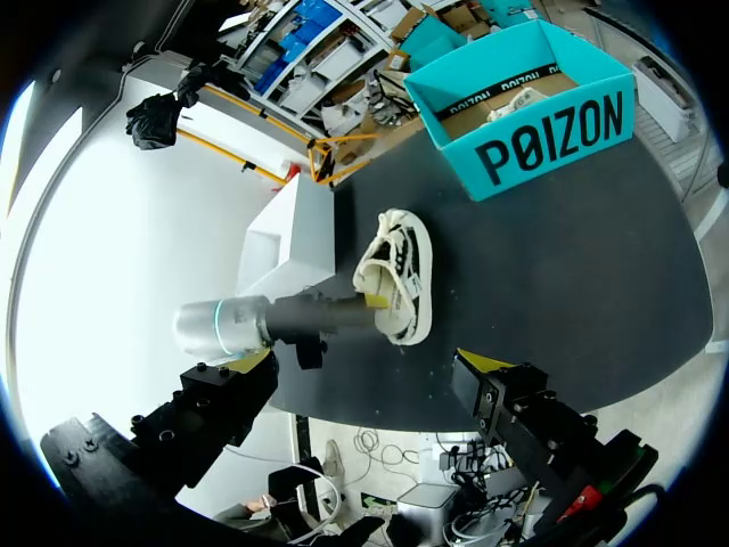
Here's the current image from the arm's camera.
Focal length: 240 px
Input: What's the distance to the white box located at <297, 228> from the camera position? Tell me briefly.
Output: Somewhere near 57.1 cm.
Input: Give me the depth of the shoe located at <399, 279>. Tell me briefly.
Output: Roughly 37.9 cm.
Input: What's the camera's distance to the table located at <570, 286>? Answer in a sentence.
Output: The camera is 25.6 cm from the table located at <570, 286>.
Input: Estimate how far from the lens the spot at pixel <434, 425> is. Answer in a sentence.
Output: The depth is 33.7 cm.
